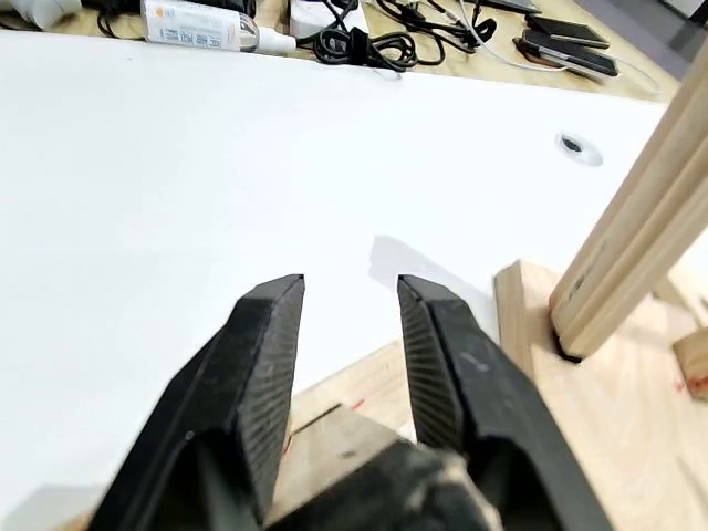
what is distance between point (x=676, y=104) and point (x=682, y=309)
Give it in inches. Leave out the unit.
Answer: 6.6
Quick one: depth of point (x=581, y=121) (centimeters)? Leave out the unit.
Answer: 43.8
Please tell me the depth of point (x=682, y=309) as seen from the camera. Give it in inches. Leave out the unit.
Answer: 9.4
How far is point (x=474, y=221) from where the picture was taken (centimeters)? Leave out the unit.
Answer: 28.5
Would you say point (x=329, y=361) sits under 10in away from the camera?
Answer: Yes.
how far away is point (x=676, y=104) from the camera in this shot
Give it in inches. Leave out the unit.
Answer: 5.7
